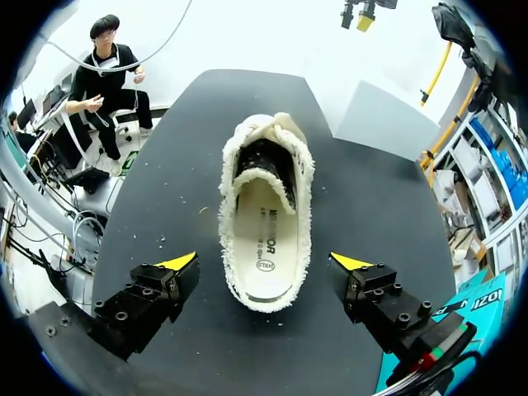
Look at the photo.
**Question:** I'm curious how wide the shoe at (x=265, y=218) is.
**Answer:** Roughly 73 millimetres.

